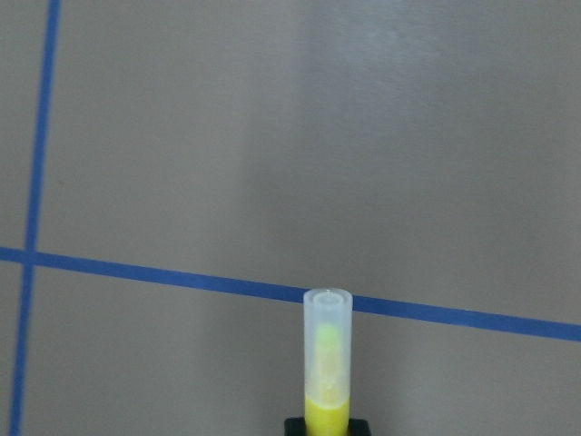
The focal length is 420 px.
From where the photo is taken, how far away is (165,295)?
0.967 ft

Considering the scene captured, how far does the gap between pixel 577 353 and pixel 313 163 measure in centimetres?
20.5

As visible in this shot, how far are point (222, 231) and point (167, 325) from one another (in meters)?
0.078

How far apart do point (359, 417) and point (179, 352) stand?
13.0cm

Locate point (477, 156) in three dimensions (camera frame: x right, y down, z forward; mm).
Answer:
(120, -38, 268)

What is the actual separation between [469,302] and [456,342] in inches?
1.10

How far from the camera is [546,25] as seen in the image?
262 millimetres

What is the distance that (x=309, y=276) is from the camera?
282mm

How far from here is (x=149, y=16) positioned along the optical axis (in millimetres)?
295

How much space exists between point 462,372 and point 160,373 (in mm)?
204

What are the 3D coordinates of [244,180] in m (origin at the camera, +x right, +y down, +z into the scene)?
(-0.032, -0.025, 0.287)

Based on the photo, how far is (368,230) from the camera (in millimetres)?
277

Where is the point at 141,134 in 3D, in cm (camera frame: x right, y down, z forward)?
(-10.6, -5.8, 29.6)

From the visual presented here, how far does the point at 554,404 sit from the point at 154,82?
0.339m

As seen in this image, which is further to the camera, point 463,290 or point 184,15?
point 184,15

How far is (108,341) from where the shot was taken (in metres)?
0.300

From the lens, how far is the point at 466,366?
0.881ft

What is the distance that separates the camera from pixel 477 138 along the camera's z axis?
0.268 m

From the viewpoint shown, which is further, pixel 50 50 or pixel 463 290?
pixel 50 50

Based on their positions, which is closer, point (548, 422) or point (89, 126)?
point (548, 422)

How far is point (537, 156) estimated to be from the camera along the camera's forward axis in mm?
263
